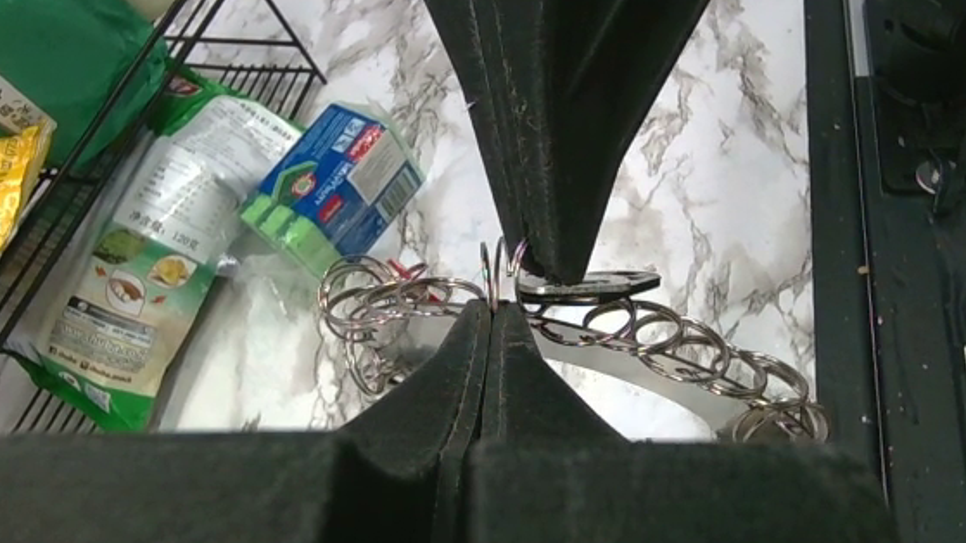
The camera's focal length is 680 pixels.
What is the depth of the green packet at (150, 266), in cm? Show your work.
Real size ≈ 25.0 cm
Edges: (77, 406), (240, 96)
Apparent size = √((240 - 77)² + (406 - 96)²) = 350 px
Depth = focal length · real size / apparent size = 680 · 25.0 / 350 = 48.6 cm
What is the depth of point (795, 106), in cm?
52.9
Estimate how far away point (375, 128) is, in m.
0.502
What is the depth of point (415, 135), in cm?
59.2
